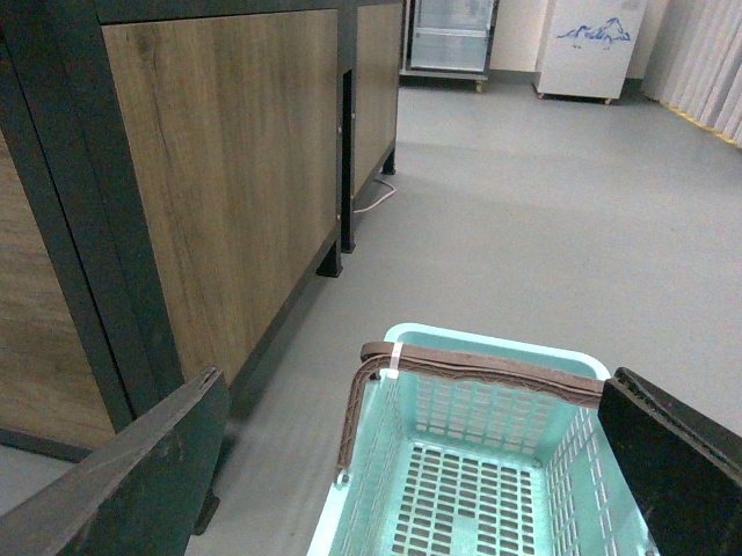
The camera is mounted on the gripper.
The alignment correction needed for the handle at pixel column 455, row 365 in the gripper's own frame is 7.8 centimetres to the right and 24.0 centimetres down.
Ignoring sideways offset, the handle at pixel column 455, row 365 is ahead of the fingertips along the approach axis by 29.2 centimetres.
